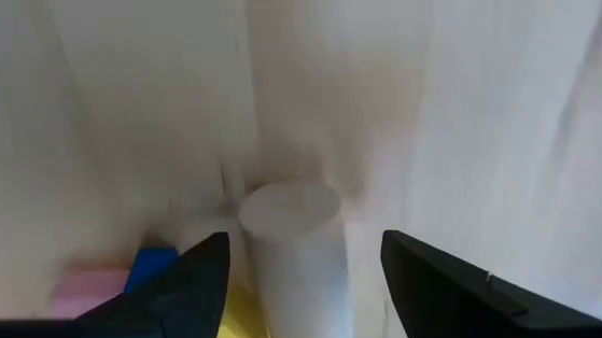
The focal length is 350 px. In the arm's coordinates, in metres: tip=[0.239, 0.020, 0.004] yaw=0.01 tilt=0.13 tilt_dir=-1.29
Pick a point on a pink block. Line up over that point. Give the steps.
Pink block: at (87, 289)
Going straight down, the gripper lands at: (302, 251)
Offset right in the picture ≈ -0.071 m
Offset up in the picture ≈ -0.017 m
Picture right, in the arm's axes = (cos(yaw), sin(yaw)) = (cos(0.01), sin(0.01)) = (1.000, 0.010)
Picture up, in the arm's axes = (-sin(yaw), cos(yaw)) = (-0.010, 1.000)
Move = offset right × picture right + offset up × picture up = -0.071 × (1.000, 0.010) + (-0.017) × (-0.010, 1.000) = (-0.071, -0.018) m
New position = tip + move = (0.239, 0.020) + (-0.071, -0.018) = (0.168, 0.002) m
Distance to move = √((-0.071)² + (-0.018)²) = 0.073 m
Lined up before the move (within 0.02 m)? 0.073 ≥ 0.02, so no
